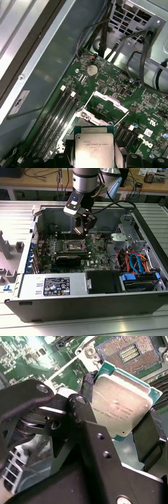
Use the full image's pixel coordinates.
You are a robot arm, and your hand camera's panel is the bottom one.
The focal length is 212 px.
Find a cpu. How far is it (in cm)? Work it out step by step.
Location: (121, 404)
Edges: (92, 389), (142, 417)
Span in pixels = √((142 − 92)² + (417 − 389)²) = 57 px
Real span ≈ 4.2 cm
Distance = focal length × real span ÷ span in pixels = 212 × 4.2 ÷ 57 = 15.6 cm
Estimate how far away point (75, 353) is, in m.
0.23
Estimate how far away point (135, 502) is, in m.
0.07
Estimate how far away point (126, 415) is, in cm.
15.4
